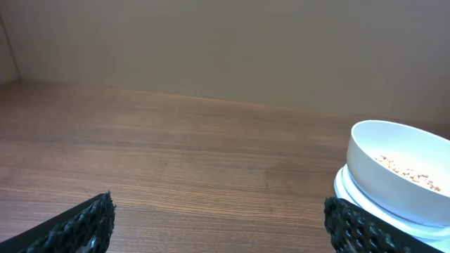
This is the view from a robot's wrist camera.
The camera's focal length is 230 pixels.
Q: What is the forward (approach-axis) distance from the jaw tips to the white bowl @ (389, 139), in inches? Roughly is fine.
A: Approx. 10 in.
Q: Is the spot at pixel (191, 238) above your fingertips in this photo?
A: No.
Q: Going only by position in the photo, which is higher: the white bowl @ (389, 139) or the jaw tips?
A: In the photo, the white bowl @ (389, 139) appears higher than the jaw tips.
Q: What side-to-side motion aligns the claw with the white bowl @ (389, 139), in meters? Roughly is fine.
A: Roughly 0.26 m right.
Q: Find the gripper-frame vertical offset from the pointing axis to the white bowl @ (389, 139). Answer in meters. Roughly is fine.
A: It's 0.11 m down in the gripper's frame.
